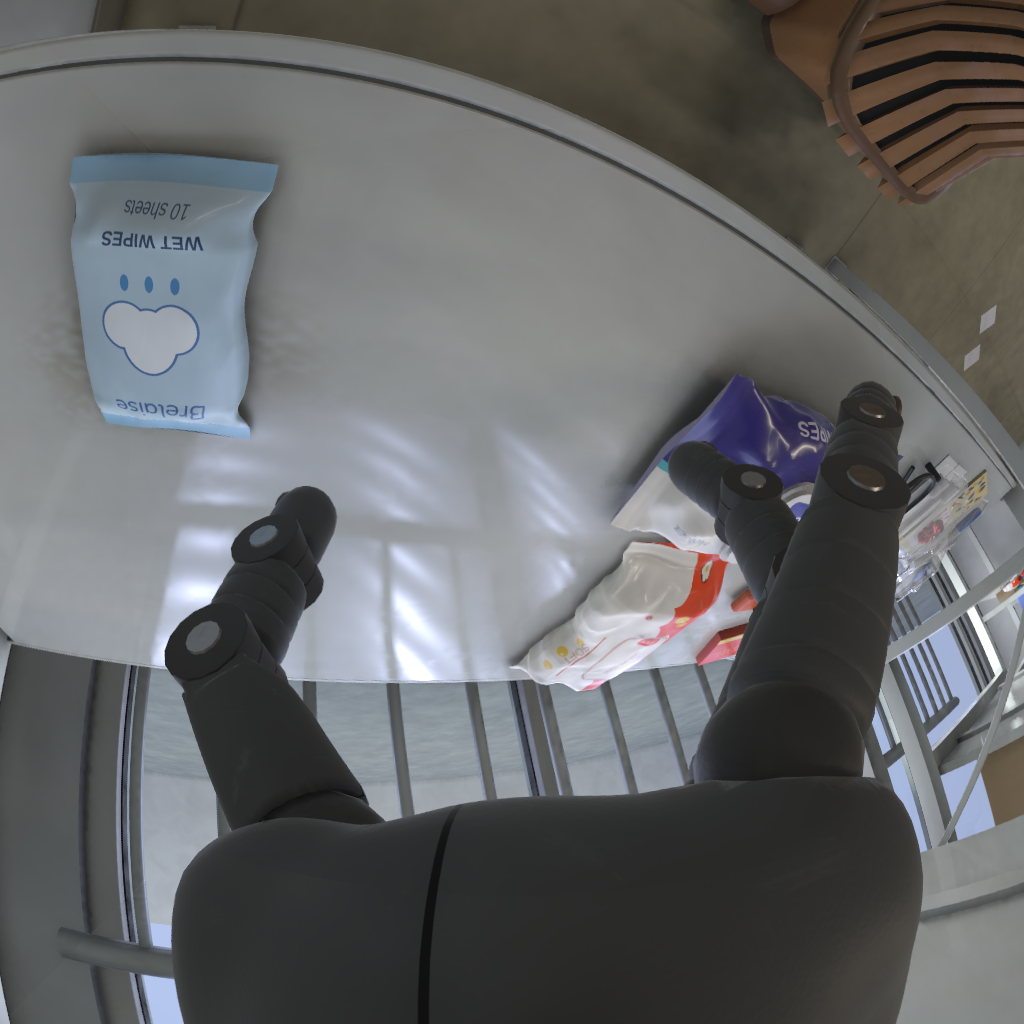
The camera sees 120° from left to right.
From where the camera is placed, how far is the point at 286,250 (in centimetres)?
11.8

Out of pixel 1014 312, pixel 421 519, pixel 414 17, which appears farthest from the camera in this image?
pixel 1014 312

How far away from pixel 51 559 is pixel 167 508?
4.50 inches

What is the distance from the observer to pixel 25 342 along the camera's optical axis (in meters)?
0.10

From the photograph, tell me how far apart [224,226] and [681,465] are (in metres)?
0.14

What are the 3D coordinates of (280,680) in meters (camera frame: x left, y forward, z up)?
(0.043, 0.080, -0.031)

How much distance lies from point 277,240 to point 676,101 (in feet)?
2.62

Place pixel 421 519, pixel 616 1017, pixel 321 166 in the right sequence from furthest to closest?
pixel 421 519, pixel 321 166, pixel 616 1017

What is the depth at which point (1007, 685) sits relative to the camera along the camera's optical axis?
15.13 inches

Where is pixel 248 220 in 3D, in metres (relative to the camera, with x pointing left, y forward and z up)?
(0.070, 0.100, 0.077)

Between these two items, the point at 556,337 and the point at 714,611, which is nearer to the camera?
the point at 556,337

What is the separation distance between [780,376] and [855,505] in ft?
0.54

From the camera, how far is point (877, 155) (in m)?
0.40

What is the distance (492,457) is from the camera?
0.21m

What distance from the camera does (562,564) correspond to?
0.29 m

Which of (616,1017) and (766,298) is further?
(766,298)

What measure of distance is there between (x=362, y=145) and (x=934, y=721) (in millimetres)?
1796

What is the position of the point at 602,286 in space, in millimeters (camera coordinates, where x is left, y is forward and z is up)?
(-30, 149, 75)

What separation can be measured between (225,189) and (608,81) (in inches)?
29.45

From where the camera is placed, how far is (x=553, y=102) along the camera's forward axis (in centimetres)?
55.1

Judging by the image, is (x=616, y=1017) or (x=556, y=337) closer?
(x=616, y=1017)

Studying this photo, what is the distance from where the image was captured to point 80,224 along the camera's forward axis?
79mm

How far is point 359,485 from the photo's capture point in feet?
0.68
